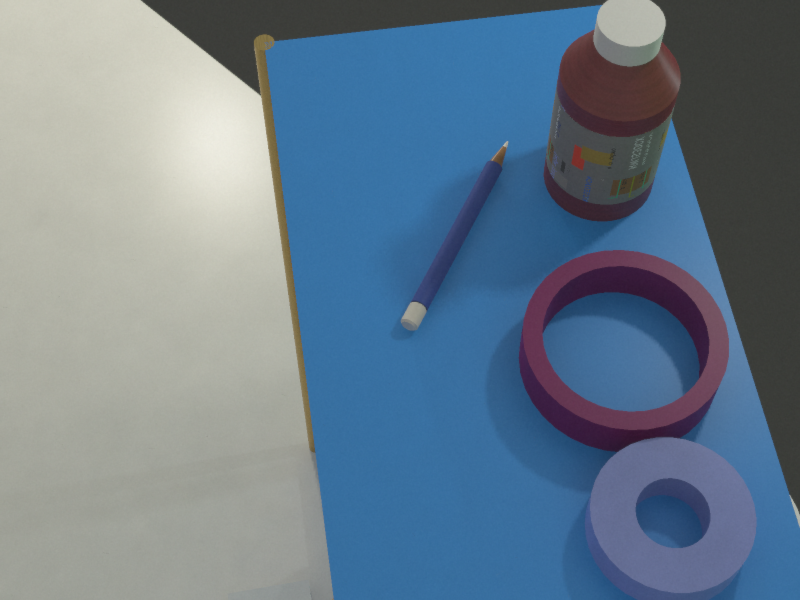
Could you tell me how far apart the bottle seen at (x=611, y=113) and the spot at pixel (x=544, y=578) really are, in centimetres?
~20.8 centimeters.
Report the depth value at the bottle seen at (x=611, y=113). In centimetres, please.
~61.2 centimeters.
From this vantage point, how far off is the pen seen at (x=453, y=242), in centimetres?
~66.5 centimeters.
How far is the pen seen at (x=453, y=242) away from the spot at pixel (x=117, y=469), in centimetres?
~61.3 centimeters.
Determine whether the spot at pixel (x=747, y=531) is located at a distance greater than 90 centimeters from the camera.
No.
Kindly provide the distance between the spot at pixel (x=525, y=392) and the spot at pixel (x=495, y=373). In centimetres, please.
~1.7 centimeters.
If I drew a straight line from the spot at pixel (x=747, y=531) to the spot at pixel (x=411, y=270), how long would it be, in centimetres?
~20.2 centimeters.
